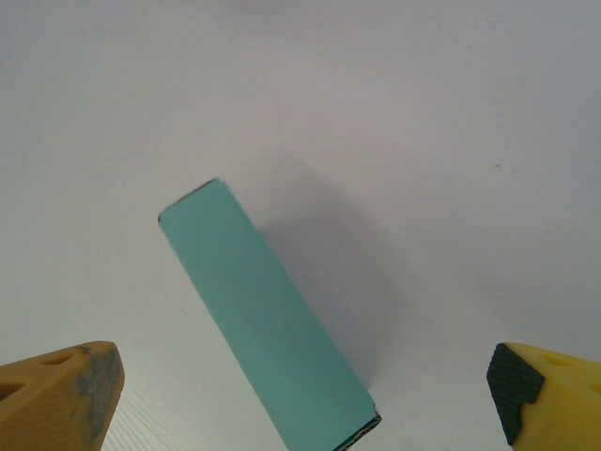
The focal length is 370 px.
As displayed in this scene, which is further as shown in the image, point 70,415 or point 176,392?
point 176,392

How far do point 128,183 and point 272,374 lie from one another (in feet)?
0.799

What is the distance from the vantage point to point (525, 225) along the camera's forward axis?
0.287 metres

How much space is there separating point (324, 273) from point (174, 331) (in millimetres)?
126

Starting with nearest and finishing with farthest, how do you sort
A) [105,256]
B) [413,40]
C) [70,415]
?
[70,415] < [105,256] < [413,40]

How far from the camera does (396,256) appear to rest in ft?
0.948

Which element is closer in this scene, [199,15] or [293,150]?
[293,150]

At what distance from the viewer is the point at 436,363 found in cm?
26.1

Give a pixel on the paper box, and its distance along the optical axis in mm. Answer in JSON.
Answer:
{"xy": [268, 319], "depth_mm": 178}

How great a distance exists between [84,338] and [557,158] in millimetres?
413

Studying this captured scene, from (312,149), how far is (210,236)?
0.161 m

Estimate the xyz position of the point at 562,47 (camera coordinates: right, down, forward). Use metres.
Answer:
(0.241, -0.165, 0.337)

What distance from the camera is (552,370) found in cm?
7.4

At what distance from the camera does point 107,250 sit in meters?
0.314

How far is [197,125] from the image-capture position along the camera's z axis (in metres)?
0.347

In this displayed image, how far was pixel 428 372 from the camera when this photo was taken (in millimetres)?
260

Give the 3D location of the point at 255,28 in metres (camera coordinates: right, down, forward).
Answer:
(-0.048, -0.204, 0.379)

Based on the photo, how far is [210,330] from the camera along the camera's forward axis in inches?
11.17
